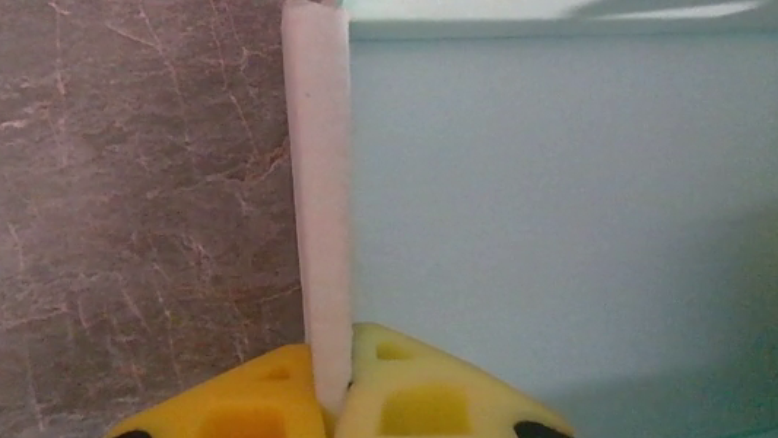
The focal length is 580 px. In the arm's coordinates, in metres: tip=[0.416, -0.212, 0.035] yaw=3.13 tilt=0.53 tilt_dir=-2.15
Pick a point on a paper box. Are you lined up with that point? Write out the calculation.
Paper box: pixel (543, 88)
Going straight down, the gripper lands at: (304, 323)
Gap right in the image ≈ 0.051 m
Gap up in the image ≈ 0.046 m
Image right, in the arm's axes = (cos(yaw), sin(yaw)) = (cos(3.13), sin(3.13)) = (-1.000, 0.012)
Image up, in the arm's axes = (-sin(yaw), cos(yaw)) = (-0.012, -1.000)
Move = gap right × image right + gap up × image up = 0.051 × (-1.000, 0.012) + 0.046 × (-0.012, -1.000) = (-0.052, -0.045) m
Goal = tip + move = (0.416, -0.212) + (-0.052, -0.045) = (0.364, -0.257) m
Length of the move = √((-0.052)² + (-0.045)²) = 0.069 m
Lined up (within 0.02 m)? 0.069 ≥ 0.02, so no
